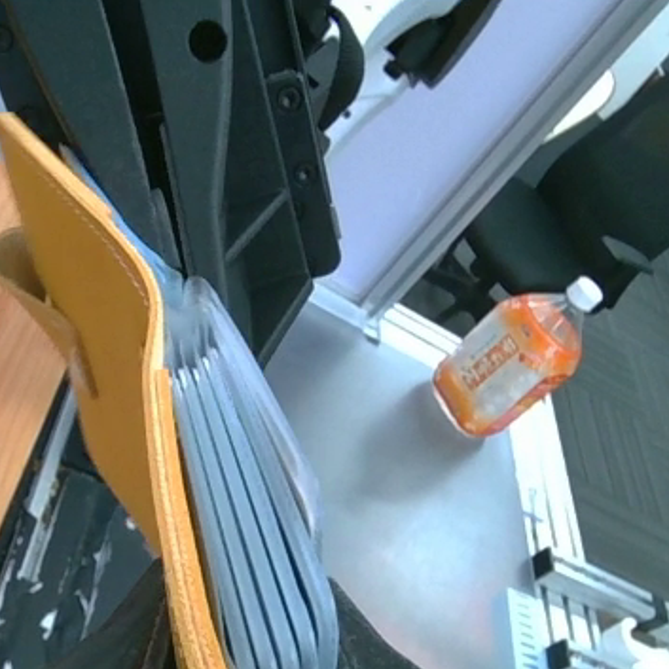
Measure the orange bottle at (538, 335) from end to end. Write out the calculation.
Actual size ≈ 19.9 cm
Edge pixels: (450, 416), (595, 284)
Apparent size = √((595 − 450)² + (416 − 284)²) = 196 px
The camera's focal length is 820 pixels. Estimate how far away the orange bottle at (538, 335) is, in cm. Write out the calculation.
Distance = focal length × actual size ÷ apparent size = 820 × 19.9 ÷ 196 = 83.3 cm
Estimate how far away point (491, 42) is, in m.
0.747
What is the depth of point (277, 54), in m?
0.192
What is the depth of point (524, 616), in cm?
78.9
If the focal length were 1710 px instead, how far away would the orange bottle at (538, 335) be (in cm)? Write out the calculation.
Distance = focal length × actual size ÷ apparent size = 1710 × 19.9 ÷ 196 = 173.6 cm
